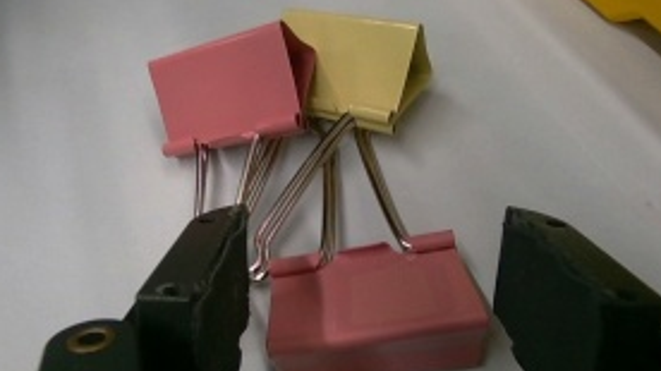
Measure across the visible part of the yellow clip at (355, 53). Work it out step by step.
Real size ≈ 2.5 cm
Opposite edges: (348, 112), (360, 17)
Apparent size = √((360 - 348)² + (112 - 17)²) = 96 px
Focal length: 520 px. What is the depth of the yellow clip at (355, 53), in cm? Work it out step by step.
Depth = focal length × real size / apparent size = 520 × 2.5 / 96 = 13.5 cm
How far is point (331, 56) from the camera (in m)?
0.139
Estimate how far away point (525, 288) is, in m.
0.083
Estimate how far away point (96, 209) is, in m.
0.144
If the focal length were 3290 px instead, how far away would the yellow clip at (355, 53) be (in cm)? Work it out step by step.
Depth = focal length × real size / apparent size = 3290 × 2.5 / 96 = 85.7 cm
